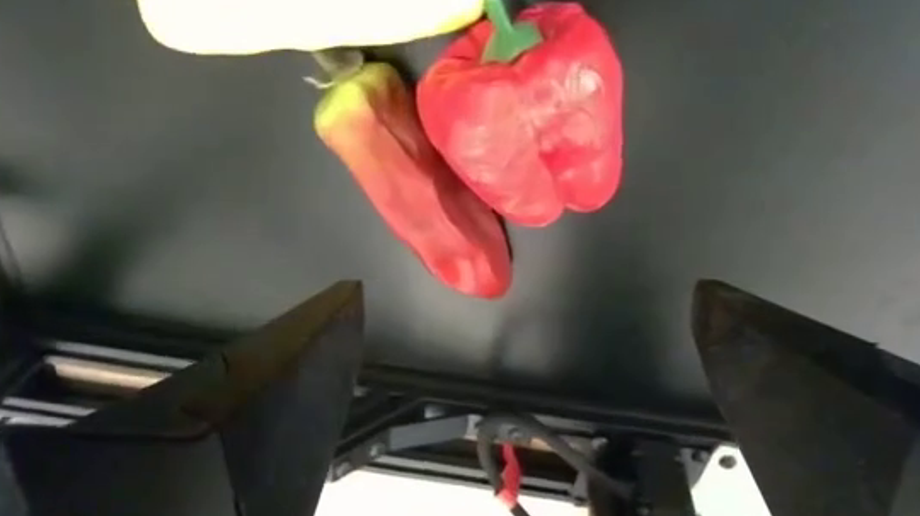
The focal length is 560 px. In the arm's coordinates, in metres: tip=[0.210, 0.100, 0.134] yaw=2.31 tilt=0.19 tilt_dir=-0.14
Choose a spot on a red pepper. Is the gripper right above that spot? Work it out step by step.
Red pepper: pixel (520, 86)
Spot straight below the gripper: (558, 158)
Gap right in the image ≈ -0.012 m
Gap up in the image ≈ 0.023 m
Image right, in the arm's axes = (cos(yaw), sin(yaw)) = (cos(2.31), sin(2.31)) = (-0.674, 0.739)
Image up, in the arm's axes = (-sin(yaw), cos(yaw)) = (-0.739, -0.674)
Move = gap right · image right + gap up · image up = -0.012 · (-0.674, 0.739) + 0.023 · (-0.739, -0.674) = (-0.009, -0.024) m
Target = tip + move = (0.210, 0.100) + (-0.009, -0.024) = (0.201, 0.076) m
Length of the move = √((-0.009)² + (-0.024)²) = 0.026 m
Lined up (within 0.02 m)? 0.026 ≥ 0.02, so no
